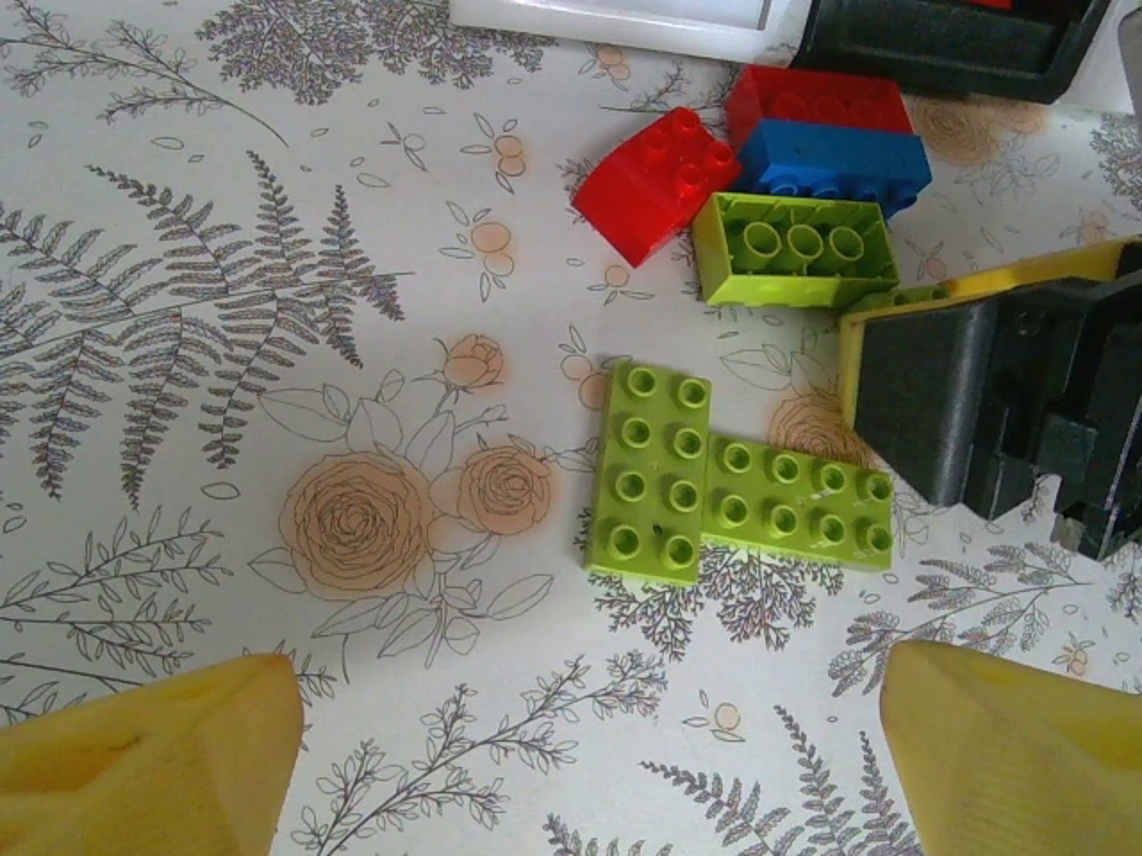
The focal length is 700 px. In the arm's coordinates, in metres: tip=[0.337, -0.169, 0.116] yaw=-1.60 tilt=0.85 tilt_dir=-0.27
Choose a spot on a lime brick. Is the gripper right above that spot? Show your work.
Lime brick: at (778, 500)
Where the gripper would land: (493, 690)
Error right in the image: about 0.085 m
Error up in the image: about 0.052 m
Image right, in the arm's axes = (cos(yaw), sin(yaw)) = (cos(-1.60), sin(-1.60)) = (-0.029, -1.000)
Image up, in the arm's axes = (-sin(yaw), cos(yaw)) = (1.000, -0.029)
Move = error right * image right + error up * image up = 0.085 * (-0.029, -1.000) + 0.052 * (1.000, -0.029) = (0.050, -0.087) m
Target = tip + move = (0.337, -0.169) + (0.050, -0.087) = (0.387, -0.256) m
Distance to move = sqrt(0.050^2 + (-0.087)^2) = 0.100 m
Lined up (within 0.02 m)? 0.100 >= 0.02, so no
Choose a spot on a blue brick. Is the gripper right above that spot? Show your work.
Blue brick: at (791, 159)
Where the gripper would land: (493, 690)
Error right in the image: about 0.087 m
Error up in the image: about 0.160 m
Image right, in the arm's axes = (cos(yaw), sin(yaw)) = (cos(-1.60), sin(-1.60)) = (-0.029, -1.000)
Image up, in the arm's axes = (-sin(yaw), cos(yaw)) = (1.000, -0.029)
Move = error right * image right + error up * image up = 0.087 * (-0.029, -1.000) + 0.160 * (1.000, -0.029) = (0.157, -0.092) m
Target = tip + move = (0.337, -0.169) + (0.157, -0.092) = (0.494, -0.261) m
Distance to move = sqrt(0.157^2 + (-0.092)^2) = 0.182 m
Lined up (within 0.02 m)? 0.182 >= 0.02, so no
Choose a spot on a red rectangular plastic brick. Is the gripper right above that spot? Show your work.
Red rectangular plastic brick: at (768, 93)
Where the gripper would land: (493, 690)
Error right in the image: about 0.087 m
Error up in the image: about 0.196 m
Image right, in the arm's axes = (cos(yaw), sin(yaw)) = (cos(-1.60), sin(-1.60)) = (-0.029, -1.000)
Image up, in the arm's axes = (-sin(yaw), cos(yaw)) = (1.000, -0.029)
Move = error right * image right + error up * image up = 0.087 * (-0.029, -1.000) + 0.196 * (1.000, -0.029) = (0.193, -0.093) m
Target = tip + move = (0.337, -0.169) + (0.193, -0.093) = (0.530, -0.262) m
Distance to move = sqrt(0.193^2 + (-0.093)^2) = 0.214 m
Lined up (within 0.02 m)? 0.214 >= 0.02, so no
